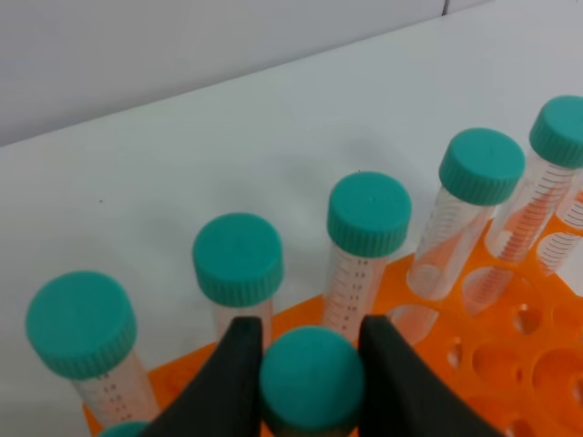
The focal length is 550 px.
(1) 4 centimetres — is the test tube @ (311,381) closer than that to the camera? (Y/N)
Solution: N
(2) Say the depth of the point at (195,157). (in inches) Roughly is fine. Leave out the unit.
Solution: 13
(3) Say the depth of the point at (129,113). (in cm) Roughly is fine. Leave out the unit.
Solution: 35
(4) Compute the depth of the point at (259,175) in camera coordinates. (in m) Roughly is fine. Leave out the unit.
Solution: 0.32
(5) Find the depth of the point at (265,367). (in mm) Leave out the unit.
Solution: 103
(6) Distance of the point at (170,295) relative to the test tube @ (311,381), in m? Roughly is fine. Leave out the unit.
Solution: 0.17
